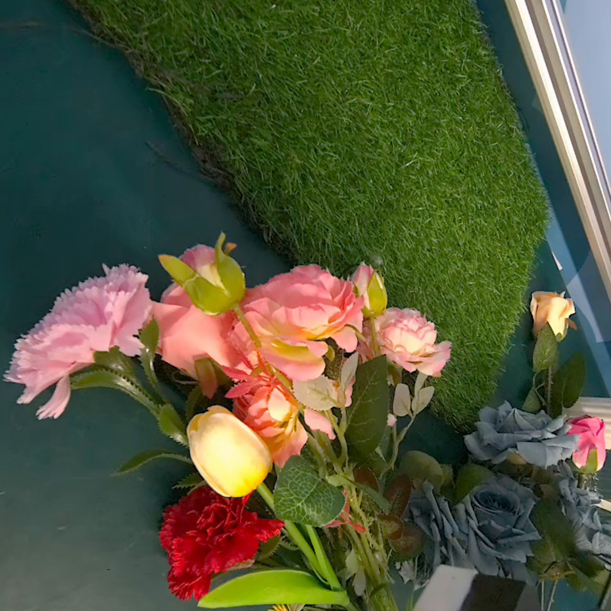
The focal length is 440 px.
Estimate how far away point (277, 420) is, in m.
0.220
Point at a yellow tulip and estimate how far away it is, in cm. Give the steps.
Location: (226, 451)
Edge pixels: (192, 418), (259, 485)
Span in the image = √((259 - 192)² + (485 - 418)²) = 95 px
Actual span ≈ 4.3 cm
Depth = focal length · actual span / span in the image = 440 · 4.3 / 95 = 19.9 cm
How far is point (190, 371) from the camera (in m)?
0.218
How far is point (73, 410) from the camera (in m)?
0.221
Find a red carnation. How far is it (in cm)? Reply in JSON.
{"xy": [208, 536], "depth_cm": 22.2}
